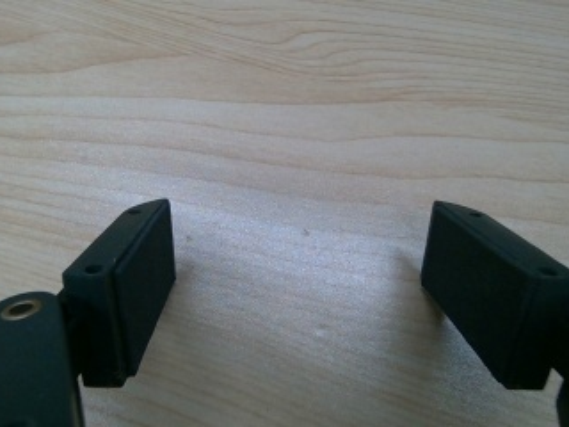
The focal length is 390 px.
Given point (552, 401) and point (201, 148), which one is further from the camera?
point (201, 148)

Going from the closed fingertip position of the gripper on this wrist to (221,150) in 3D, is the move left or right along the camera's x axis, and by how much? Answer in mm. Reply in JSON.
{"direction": "left", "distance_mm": 24}

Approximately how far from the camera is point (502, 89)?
0.465 ft

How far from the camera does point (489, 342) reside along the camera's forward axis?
0.235 feet

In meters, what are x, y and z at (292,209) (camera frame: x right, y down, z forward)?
(0.002, -0.001, 0.115)

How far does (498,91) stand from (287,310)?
111 mm

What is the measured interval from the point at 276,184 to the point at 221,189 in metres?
0.017

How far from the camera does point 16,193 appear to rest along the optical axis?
11.3 cm

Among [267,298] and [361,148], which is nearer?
[267,298]

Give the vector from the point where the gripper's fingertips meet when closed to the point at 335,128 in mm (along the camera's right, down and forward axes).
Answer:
(13, -35, 17)

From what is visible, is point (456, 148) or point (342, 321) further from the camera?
point (456, 148)

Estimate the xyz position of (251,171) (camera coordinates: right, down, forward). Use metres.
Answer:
(-0.010, -0.013, 0.120)

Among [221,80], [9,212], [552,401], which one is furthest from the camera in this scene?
[221,80]

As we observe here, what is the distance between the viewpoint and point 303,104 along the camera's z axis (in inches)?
5.31

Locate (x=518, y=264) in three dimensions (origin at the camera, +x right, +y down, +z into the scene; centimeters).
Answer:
(3.9, 0.9, 6.7)

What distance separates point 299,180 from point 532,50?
0.363 ft

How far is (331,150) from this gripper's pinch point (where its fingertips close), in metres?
0.032

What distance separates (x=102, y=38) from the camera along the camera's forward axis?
14.8 centimetres

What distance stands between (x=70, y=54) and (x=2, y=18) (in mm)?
39

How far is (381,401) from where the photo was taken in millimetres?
91

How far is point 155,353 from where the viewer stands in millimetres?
94

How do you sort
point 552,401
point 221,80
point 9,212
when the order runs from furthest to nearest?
point 221,80, point 9,212, point 552,401

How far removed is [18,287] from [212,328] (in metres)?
0.054

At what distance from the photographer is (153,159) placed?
121mm

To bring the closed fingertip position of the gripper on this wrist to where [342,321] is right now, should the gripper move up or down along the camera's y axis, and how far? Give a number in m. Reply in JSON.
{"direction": "down", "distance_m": 0.021}

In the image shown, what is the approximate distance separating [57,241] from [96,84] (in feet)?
0.203

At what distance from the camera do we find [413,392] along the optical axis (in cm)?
9.2
